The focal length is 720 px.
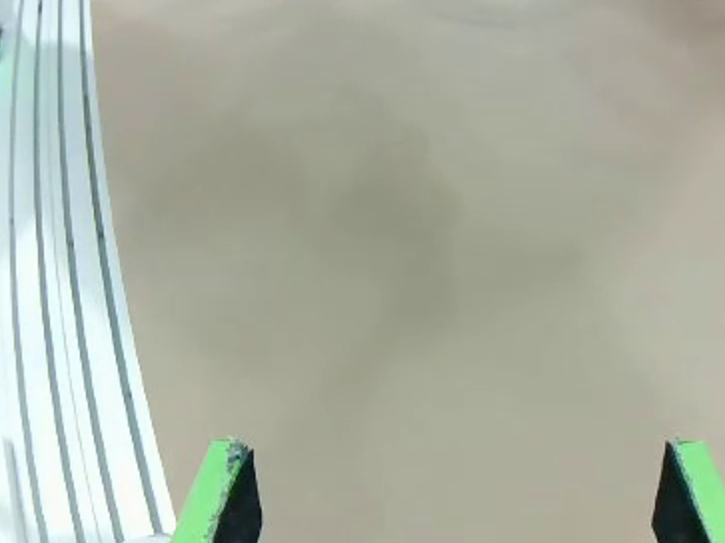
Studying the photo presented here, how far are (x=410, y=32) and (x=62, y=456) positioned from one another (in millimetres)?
418

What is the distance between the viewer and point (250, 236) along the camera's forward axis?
43.0 centimetres

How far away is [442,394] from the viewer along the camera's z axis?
36.4cm

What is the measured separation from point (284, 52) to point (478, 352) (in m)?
0.285

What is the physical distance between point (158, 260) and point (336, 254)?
108 mm

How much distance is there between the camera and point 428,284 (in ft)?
1.322

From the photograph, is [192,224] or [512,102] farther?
[512,102]

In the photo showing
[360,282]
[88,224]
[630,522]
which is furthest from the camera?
[88,224]

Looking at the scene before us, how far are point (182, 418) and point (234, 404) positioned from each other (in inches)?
1.13

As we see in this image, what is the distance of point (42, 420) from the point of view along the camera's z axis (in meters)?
0.528

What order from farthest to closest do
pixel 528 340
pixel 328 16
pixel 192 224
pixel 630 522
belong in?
pixel 328 16 > pixel 192 224 > pixel 528 340 > pixel 630 522

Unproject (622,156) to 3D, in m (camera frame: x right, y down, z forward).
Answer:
(0.170, -0.076, 0.451)

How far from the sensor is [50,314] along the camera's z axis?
583 mm

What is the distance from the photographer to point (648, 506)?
1.054 feet

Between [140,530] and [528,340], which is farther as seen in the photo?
[140,530]

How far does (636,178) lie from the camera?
44.0 cm

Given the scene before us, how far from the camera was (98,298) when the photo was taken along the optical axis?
588mm

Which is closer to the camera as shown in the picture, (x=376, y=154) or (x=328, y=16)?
(x=376, y=154)

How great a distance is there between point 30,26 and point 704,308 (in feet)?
2.786

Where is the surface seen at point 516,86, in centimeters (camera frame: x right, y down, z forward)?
(10.7, -13.1, 49.3)

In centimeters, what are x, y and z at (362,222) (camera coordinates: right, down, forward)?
(0.0, -2.9, 43.2)

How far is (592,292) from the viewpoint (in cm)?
39.3

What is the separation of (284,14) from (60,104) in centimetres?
32.6
